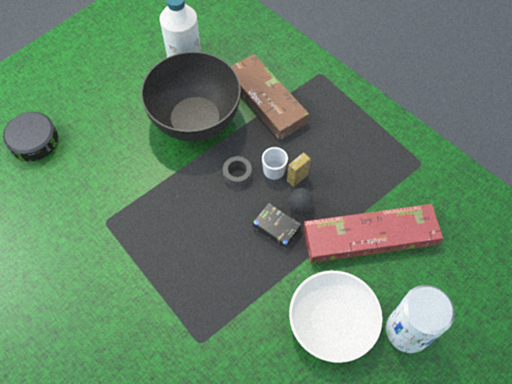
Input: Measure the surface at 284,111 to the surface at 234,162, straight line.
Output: Approx. 129mm.
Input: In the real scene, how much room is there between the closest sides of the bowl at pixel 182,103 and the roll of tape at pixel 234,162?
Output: Approx. 46mm.
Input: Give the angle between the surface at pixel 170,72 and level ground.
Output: Approx. 73 deg.
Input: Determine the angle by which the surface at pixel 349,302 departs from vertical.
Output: Approx. 65 deg.
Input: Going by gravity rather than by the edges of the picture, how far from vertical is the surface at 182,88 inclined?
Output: Approx. 42 deg.
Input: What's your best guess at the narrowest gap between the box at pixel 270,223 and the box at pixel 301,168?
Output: Approx. 57mm.
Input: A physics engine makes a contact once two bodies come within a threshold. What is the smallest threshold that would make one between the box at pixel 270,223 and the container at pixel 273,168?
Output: Approx. 53mm.
